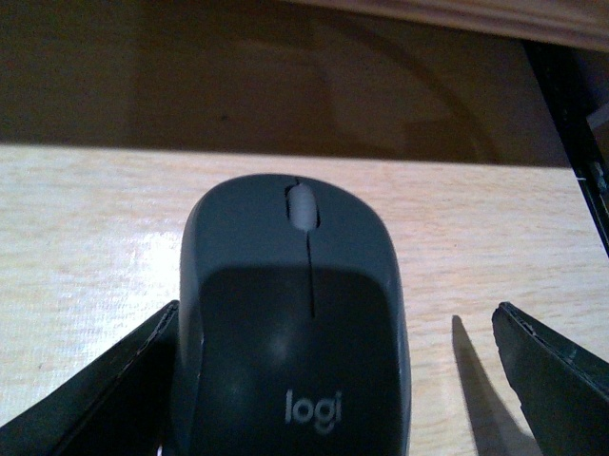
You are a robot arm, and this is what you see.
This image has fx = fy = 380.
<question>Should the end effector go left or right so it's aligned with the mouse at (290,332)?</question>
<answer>Left</answer>
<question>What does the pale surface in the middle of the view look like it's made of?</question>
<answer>Light-coloured wood</answer>
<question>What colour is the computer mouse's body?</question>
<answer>Dark grey, nearly black</answer>
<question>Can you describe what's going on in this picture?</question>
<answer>A computer mouse with a logi logo sits close to the camera, in front of a light surface with a wood grain. Dark, blurry gripper fingers reach in from the lower left and lower right. Behind, there is a shadowed brown area with a pale edge along the top.</answer>
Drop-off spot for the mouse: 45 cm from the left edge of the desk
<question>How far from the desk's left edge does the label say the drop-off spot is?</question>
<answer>45 cm</answer>
